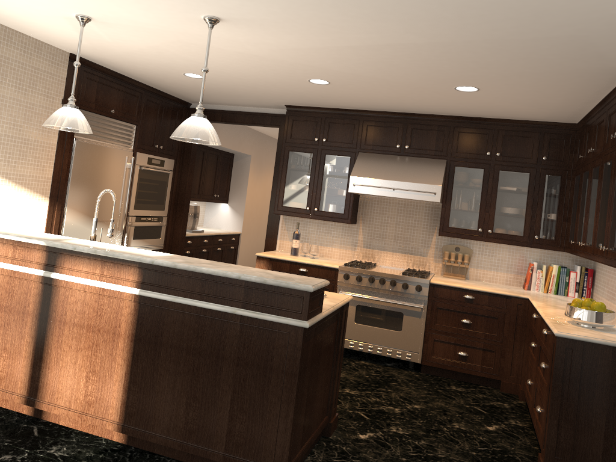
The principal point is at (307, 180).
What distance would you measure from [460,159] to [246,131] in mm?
3902

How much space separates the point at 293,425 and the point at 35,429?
159cm

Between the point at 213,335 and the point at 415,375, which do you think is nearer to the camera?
the point at 213,335

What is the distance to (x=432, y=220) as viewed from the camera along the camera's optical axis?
580 centimetres

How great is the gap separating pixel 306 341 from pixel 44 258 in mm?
1707

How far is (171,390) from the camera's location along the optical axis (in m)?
2.93

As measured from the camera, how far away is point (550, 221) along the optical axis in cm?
518

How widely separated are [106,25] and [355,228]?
342cm

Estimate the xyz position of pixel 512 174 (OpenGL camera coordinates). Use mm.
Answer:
(2051, 61, -5317)

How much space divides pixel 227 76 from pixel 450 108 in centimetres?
217

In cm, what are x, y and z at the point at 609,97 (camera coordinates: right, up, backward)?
(226, 62, -398)

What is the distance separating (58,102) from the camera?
15.4ft

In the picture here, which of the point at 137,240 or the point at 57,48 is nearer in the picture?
the point at 57,48

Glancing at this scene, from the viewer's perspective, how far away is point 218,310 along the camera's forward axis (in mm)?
2877

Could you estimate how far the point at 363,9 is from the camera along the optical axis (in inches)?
114

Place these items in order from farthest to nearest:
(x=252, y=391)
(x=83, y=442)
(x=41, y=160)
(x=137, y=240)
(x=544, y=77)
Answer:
(x=137, y=240) > (x=41, y=160) > (x=544, y=77) > (x=83, y=442) > (x=252, y=391)

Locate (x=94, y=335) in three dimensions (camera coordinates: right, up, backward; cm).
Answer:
(-125, -91, -311)

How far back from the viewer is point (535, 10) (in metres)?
2.62

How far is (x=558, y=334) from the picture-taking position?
3.28 metres

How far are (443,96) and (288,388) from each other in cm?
298

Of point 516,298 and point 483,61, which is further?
point 516,298

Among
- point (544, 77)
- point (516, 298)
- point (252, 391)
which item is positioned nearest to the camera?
point (252, 391)

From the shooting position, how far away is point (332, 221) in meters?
5.82
